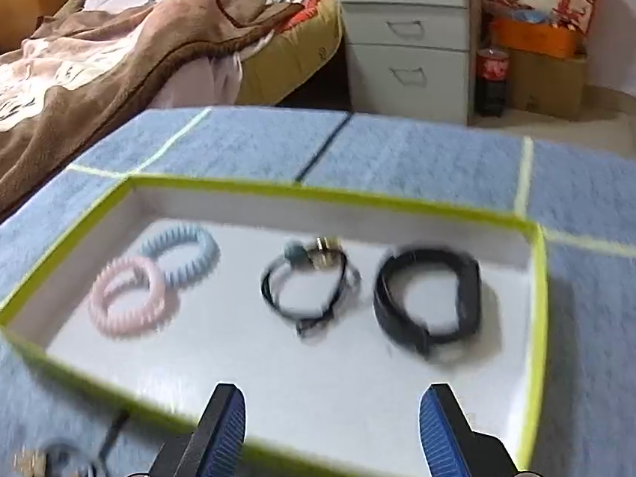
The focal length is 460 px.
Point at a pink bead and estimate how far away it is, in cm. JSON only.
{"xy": [114, 323], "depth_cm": 24.0}
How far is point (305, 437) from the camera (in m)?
0.19
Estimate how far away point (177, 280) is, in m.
0.26
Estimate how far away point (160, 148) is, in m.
0.40
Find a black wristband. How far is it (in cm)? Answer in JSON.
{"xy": [396, 323], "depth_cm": 21.0}
